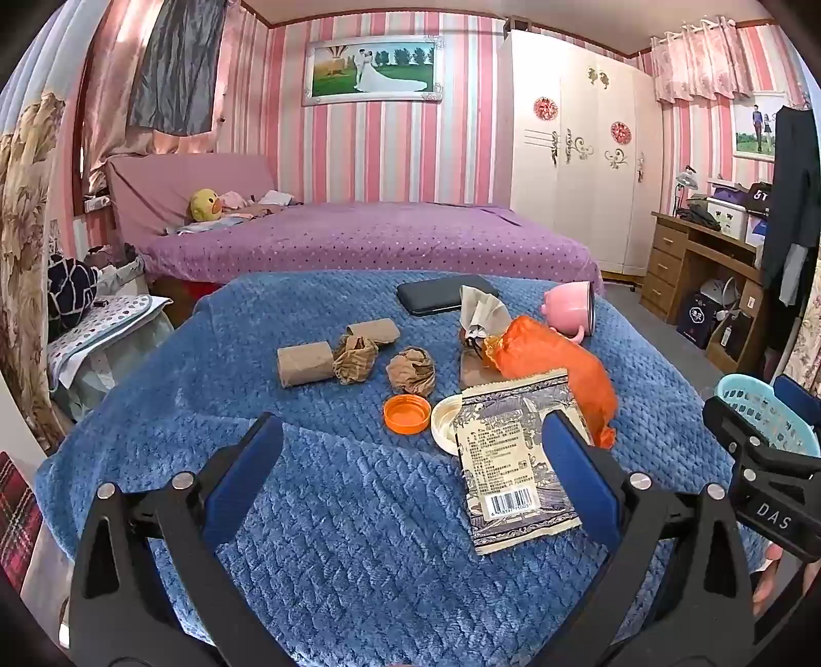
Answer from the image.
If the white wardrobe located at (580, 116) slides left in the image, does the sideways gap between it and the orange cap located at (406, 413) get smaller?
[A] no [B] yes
B
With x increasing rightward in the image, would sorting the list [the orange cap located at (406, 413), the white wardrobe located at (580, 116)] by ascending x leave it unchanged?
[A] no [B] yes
B
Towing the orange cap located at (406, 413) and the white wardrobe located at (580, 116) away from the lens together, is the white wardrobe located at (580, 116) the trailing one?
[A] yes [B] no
B
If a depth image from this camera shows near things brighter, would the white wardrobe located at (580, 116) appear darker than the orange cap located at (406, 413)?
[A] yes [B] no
A
